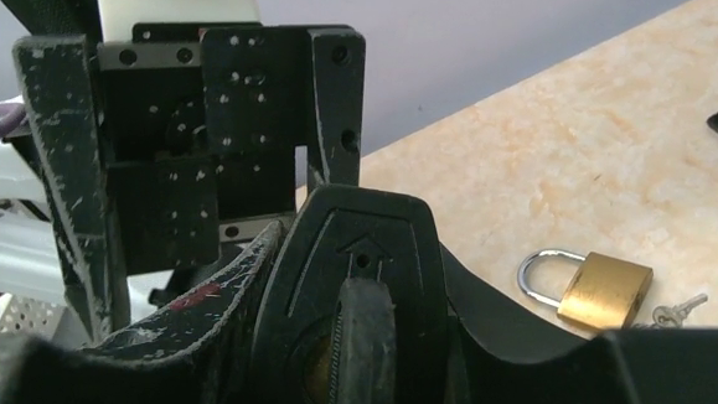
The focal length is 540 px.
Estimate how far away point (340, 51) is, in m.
0.198
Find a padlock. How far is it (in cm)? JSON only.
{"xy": [599, 303], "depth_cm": 40.8}
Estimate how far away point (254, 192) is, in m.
0.203
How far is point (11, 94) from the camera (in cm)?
62.6
